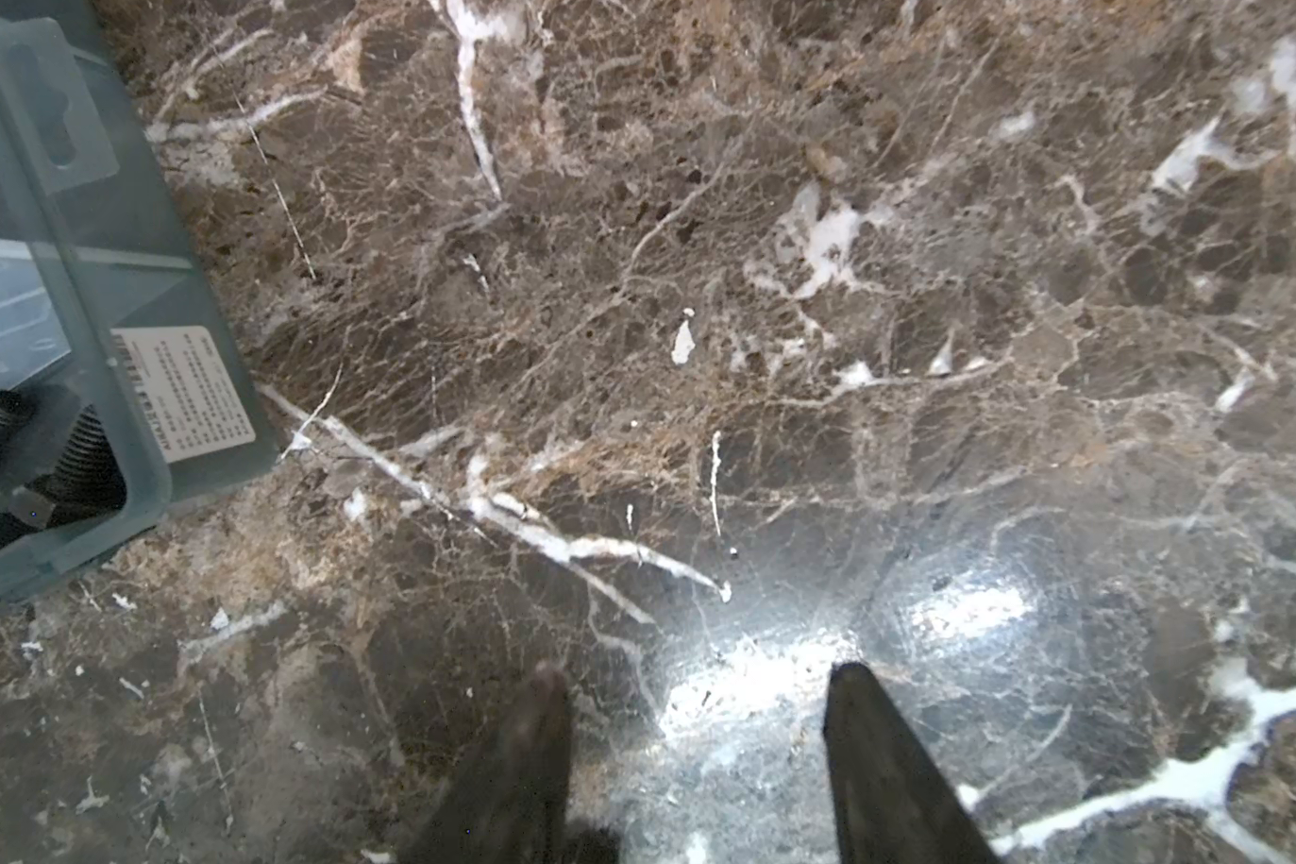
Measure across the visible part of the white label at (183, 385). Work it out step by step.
Real span: about 3.4 cm
Endpoints: (159, 327), (212, 451)
Span in the image = sqrt((212 - 159)^2 + (451 - 327)^2) = 135 px
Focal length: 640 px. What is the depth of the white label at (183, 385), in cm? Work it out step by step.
Depth = focal length * real span / span in the image = 640 * 3.4 / 135 = 16.1 cm
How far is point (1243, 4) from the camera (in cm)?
15.7
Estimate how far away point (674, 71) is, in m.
0.178
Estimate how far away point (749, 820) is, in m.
0.183
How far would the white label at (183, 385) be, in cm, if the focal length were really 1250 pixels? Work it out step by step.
Depth = focal length * real span / span in the image = 1250 * 3.4 / 135 = 31.5 cm
